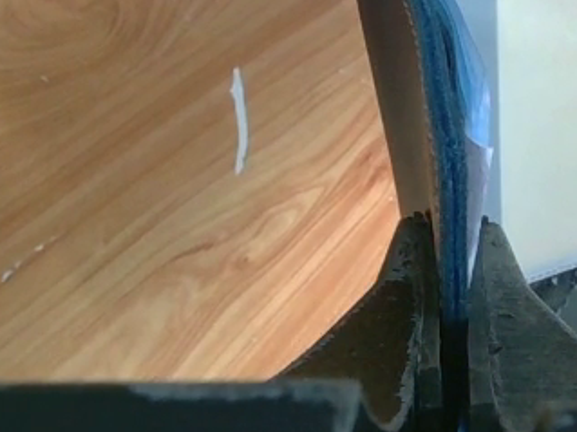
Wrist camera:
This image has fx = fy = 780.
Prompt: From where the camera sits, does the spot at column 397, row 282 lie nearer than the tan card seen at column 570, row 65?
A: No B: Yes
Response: B

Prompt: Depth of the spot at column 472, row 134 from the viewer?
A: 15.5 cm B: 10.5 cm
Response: B

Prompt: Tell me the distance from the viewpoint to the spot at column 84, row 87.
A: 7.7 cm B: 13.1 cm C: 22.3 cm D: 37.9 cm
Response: C

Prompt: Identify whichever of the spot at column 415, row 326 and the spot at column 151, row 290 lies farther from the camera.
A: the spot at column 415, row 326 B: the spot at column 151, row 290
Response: B

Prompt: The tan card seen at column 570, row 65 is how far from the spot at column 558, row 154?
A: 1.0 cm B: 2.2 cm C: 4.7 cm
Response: B

